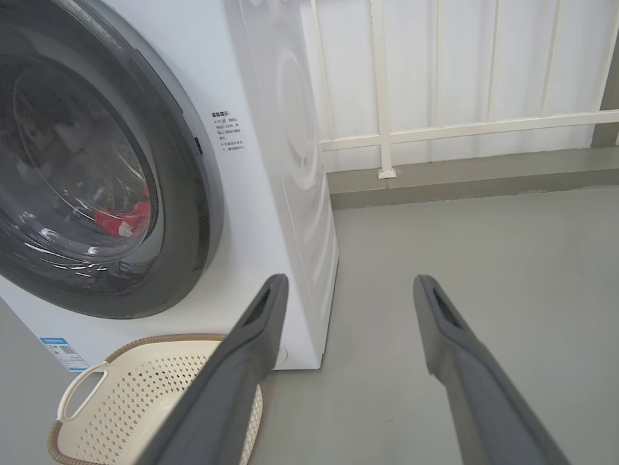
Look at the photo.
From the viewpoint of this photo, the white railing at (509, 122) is 115 centimetres away.
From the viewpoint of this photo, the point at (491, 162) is 124 centimetres away.
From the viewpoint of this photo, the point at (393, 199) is 124 centimetres away.
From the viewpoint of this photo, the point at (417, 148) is 134 centimetres away.
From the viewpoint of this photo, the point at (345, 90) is 127 centimetres away.
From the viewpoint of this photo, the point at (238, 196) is 44 centimetres away.
